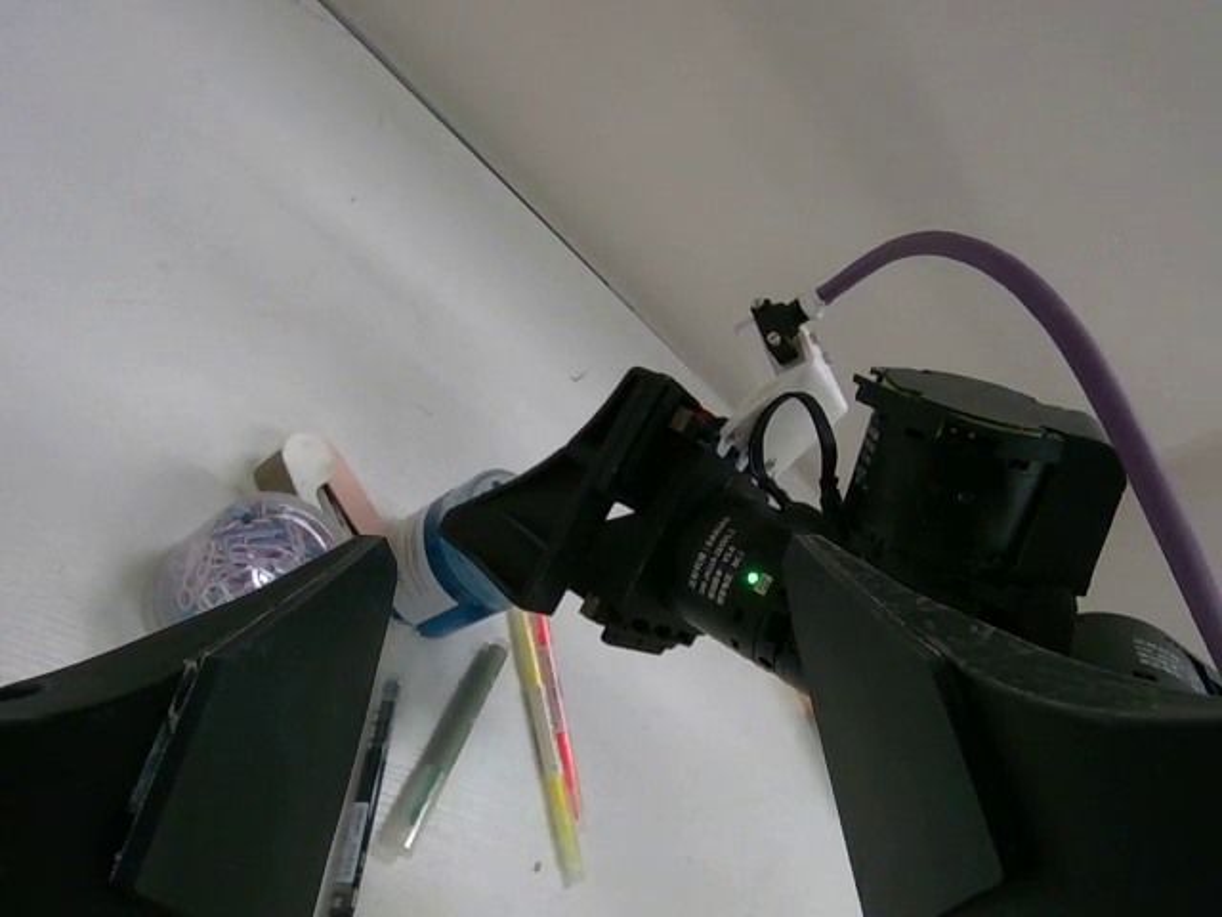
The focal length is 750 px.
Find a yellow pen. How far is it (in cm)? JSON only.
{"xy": [520, 629], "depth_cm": 41.9}
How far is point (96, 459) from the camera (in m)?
0.28
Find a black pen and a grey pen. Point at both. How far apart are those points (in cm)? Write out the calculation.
Black pen: at (354, 851), depth ≈ 29.4 cm
Grey pen: at (417, 797), depth ≈ 32.7 cm
Gap in the image plane ≈ 1.8 cm
Depth gap = 32.7 − 29.4 = 3.3 cm
Distance = √(gap in the image plane² + depth gap²) = √(1.8² + 3.3²) = 3.8 cm
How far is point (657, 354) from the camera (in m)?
0.71
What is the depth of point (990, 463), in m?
0.21
